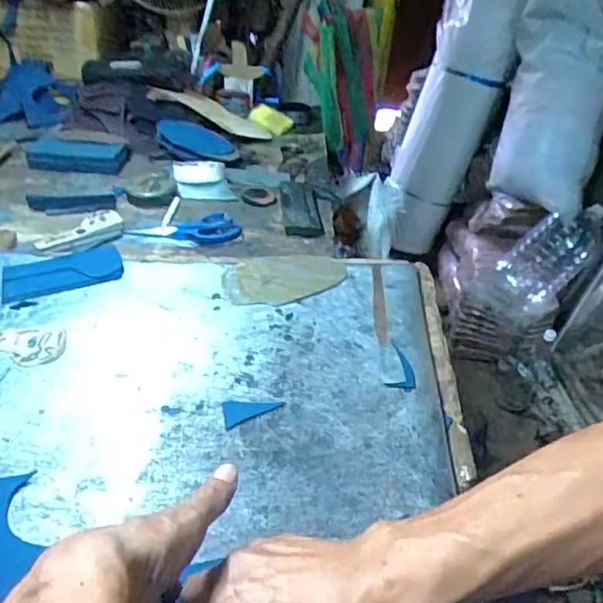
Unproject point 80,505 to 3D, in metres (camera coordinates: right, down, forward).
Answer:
(-0.171, 0.158, 0.449)

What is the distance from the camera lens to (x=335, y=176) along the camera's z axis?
1.283 meters

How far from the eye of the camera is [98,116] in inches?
43.67

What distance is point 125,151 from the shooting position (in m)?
1.037

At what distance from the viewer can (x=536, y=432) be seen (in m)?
1.745

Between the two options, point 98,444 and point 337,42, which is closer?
point 98,444

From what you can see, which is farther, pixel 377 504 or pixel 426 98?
pixel 426 98

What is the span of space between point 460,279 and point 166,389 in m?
1.719

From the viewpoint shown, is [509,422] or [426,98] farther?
[426,98]

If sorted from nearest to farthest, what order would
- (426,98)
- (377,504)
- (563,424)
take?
1. (377,504)
2. (563,424)
3. (426,98)

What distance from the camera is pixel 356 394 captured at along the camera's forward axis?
1.799 ft

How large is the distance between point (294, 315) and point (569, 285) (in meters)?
1.470

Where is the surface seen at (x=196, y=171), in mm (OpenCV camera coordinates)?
(-170, -212, 945)

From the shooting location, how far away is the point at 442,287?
2.245m

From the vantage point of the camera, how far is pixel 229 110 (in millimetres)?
1209

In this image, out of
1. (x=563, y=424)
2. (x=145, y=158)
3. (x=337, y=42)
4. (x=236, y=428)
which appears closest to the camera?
(x=236, y=428)

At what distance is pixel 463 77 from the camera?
2090mm

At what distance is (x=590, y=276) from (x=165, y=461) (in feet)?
5.572

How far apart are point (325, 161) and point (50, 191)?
513 mm

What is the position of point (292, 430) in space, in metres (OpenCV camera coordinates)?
(-0.008, 0.115, 0.514)

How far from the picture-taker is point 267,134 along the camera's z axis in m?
1.168

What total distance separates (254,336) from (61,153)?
2.001 feet

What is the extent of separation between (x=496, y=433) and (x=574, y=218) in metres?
0.714
